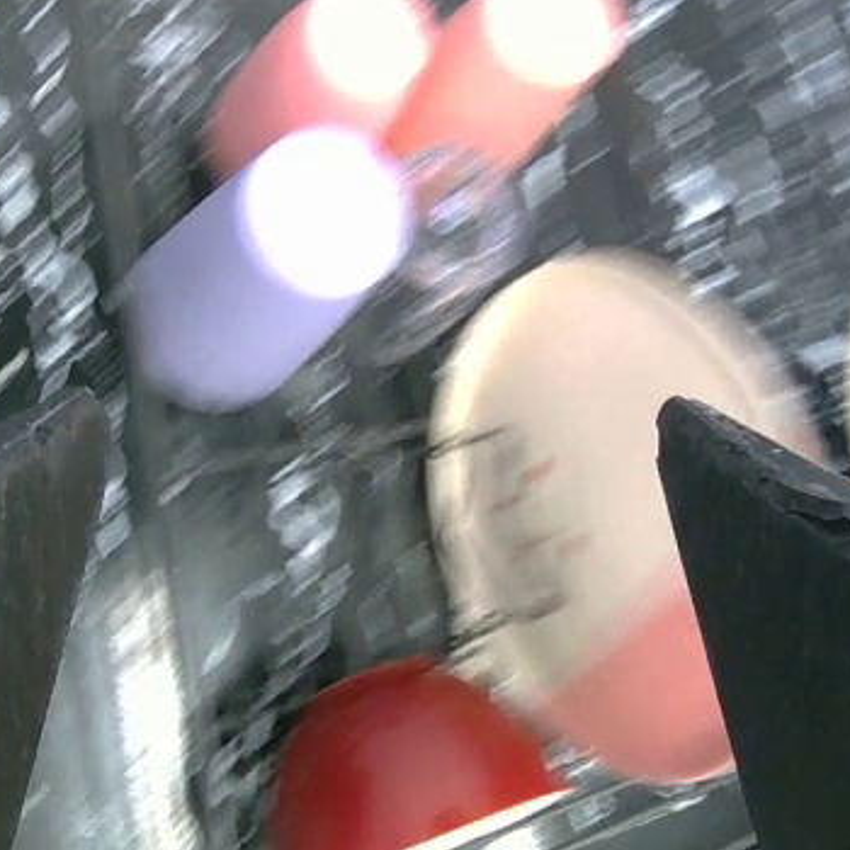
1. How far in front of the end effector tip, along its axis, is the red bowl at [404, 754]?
Approx. 0.008 meters
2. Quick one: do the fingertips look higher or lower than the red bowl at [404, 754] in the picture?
Higher
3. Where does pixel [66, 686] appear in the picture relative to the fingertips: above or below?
Below
